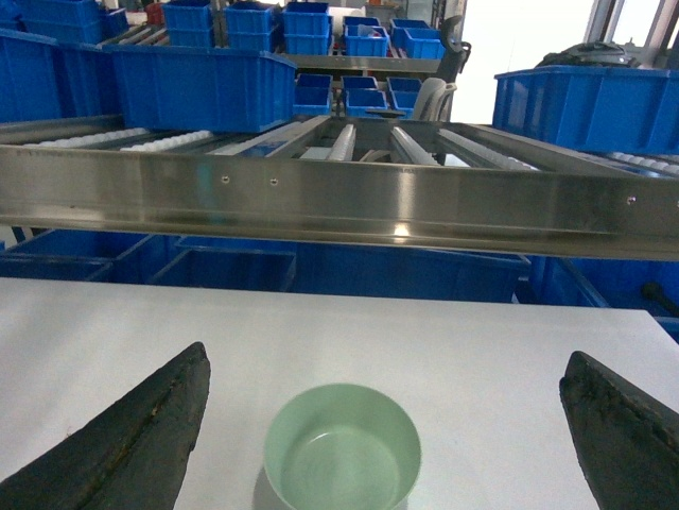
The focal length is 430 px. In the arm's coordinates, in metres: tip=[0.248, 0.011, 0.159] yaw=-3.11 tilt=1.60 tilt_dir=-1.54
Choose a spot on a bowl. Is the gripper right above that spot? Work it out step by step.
Bowl: at (342, 446)
Going straight down, the gripper lands: below the image
Offset right in the image: about -0.011 m
Offset up in the image: about 0.172 m
Image right, in the arm's axes = (cos(yaw), sin(yaw)) = (cos(-3.11), sin(-3.11)) = (-1.000, -0.032)
Image up, in the arm's axes = (-sin(yaw), cos(yaw)) = (0.032, -1.000)
Move = offset right * image right + offset up * image up = -0.011 * (-1.000, -0.032) + 0.172 * (0.032, -1.000) = (0.017, -0.172) m
Goal = tip + move = (0.248, 0.011) + (0.017, -0.172) = (0.265, -0.161) m
Distance to move = sqrt(0.017^2 + (-0.172)^2) = 0.173 m
Lined up (within 0.02 m)? 0.173 >= 0.02, so no
